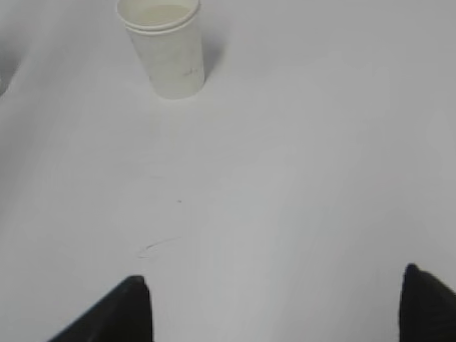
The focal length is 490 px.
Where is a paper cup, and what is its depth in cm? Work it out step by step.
Pixel: (158, 10)
Edge pixels: (132, 41), (200, 37)
Size in the image = √((200 - 132)² + (41 - 37)²) = 68 px
Real size ≈ 5.8 cm
Distance from the camera = focal length · real size / size in the image = 490 · 5.8 / 68 = 41.8 cm
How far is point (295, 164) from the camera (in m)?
0.42
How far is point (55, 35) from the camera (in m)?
0.53
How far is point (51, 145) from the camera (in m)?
0.44
